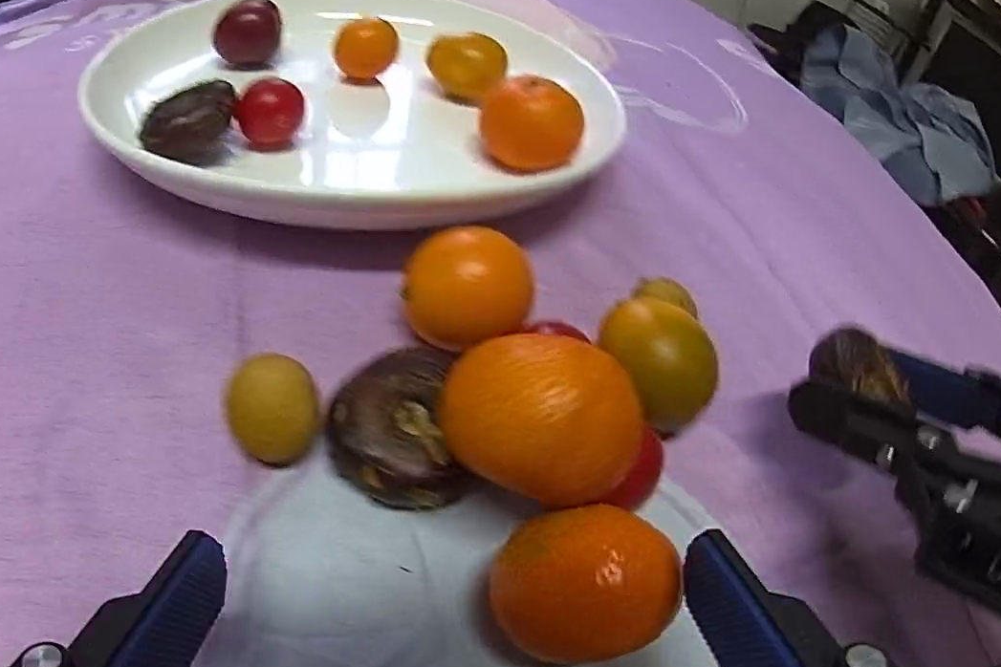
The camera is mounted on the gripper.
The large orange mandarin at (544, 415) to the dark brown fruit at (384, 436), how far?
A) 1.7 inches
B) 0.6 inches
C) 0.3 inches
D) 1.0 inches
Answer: A
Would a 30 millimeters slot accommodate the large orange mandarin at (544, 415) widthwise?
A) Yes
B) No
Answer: B
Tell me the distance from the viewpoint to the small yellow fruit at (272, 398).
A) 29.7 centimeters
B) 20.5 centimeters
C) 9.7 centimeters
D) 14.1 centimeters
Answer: D
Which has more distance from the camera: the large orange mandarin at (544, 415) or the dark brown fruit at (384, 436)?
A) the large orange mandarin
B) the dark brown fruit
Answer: B
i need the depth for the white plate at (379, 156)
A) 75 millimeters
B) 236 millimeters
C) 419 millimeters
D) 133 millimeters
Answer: B
